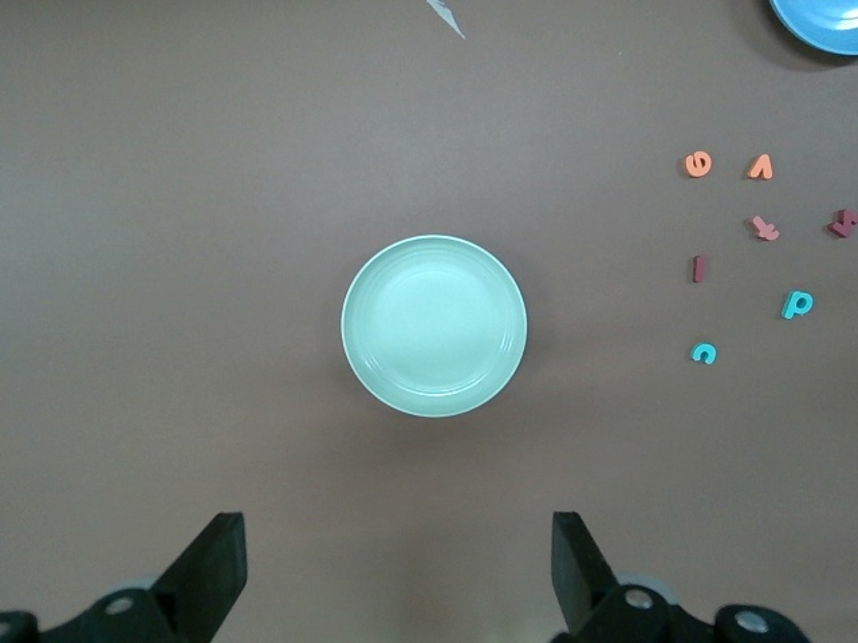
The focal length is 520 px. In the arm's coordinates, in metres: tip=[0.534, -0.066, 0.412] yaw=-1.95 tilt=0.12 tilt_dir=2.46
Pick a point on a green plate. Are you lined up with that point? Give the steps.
Green plate: at (433, 308)
Going straight down, the gripper lands at: (437, 306)
Offset right in the picture ≈ -0.005 m
Offset up in the picture ≈ -0.002 m
Picture right, in the arm's axes = (cos(yaw), sin(yaw)) = (cos(-1.95), sin(-1.95)) = (-0.370, -0.929)
Picture up, in the arm's axes = (-sin(yaw), cos(yaw)) = (0.929, -0.370)
Move = offset right · picture right + offset up · picture up = -0.005 · (-0.370, -0.929) + (-0.002) · (0.929, -0.370) = (0.000, 0.005) m
Goal = tip + move = (0.534, -0.066) + (0.000, 0.005) = (0.534, -0.061) m
Distance to move = √(0.000² + 0.005²) = 0.005 m
Lined up (within 0.02 m)? 0.005 < 0.02, so yes
